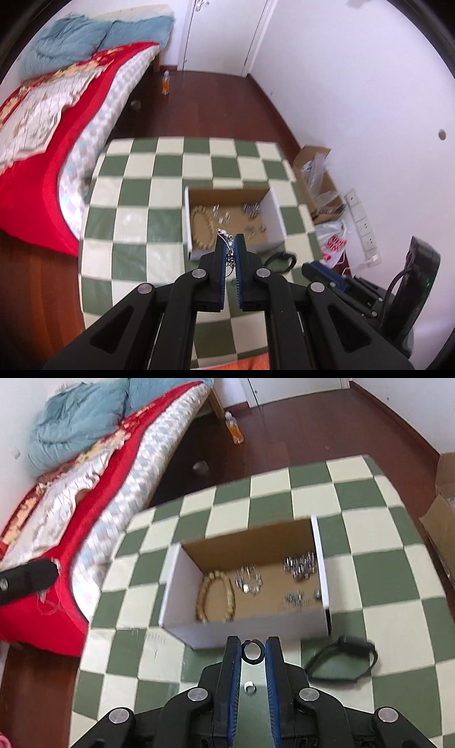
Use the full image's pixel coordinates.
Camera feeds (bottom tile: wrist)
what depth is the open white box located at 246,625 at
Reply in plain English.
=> From the lens, the open white box located at 246,625 is about 247 millimeters away.
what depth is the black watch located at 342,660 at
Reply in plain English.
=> From the lens, the black watch located at 342,660 is about 240 millimeters away.
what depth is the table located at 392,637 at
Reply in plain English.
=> From the lens, the table located at 392,637 is about 229 millimeters away.
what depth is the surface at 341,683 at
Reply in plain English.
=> From the lens, the surface at 341,683 is about 222 millimeters away.
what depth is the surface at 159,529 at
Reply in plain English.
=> From the lens, the surface at 159,529 is about 519 millimeters away.
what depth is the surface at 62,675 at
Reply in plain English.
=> From the lens, the surface at 62,675 is about 996 millimeters away.
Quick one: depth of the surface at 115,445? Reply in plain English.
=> From the viewpoint of this photo, the surface at 115,445 is 995 millimeters away.
